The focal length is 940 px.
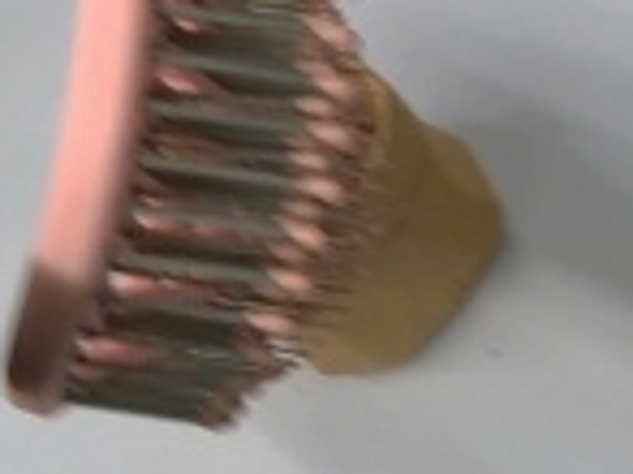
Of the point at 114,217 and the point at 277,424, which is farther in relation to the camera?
the point at 277,424

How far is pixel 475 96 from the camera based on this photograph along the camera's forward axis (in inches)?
12.28

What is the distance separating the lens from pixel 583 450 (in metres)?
0.255

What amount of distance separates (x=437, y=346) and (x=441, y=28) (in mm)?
115

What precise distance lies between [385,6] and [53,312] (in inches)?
10.59

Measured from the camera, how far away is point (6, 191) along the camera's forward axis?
407 mm

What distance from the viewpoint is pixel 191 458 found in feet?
1.016

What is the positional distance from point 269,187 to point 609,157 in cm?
19.9

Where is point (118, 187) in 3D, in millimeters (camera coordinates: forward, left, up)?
(100, 21, 5)

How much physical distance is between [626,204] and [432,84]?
0.081 metres

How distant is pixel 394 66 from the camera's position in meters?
0.332

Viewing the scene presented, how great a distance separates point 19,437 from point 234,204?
273 millimetres

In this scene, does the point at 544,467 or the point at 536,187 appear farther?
the point at 536,187

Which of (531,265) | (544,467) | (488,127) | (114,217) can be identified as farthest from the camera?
(488,127)

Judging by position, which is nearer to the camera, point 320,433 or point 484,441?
point 484,441

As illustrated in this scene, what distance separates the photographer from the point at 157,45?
10.1cm

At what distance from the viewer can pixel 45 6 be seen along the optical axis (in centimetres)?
44.7

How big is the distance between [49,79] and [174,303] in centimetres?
34.2

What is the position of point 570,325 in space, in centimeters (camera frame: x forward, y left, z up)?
(26.9, -7.1, -2.5)

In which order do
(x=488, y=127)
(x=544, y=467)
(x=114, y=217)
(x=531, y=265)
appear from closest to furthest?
(x=114, y=217) < (x=544, y=467) < (x=531, y=265) < (x=488, y=127)

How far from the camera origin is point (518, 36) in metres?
0.312

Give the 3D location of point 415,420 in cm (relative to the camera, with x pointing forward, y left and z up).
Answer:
(27.9, -2.9, -5.3)

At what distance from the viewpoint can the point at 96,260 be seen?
10.2 centimetres
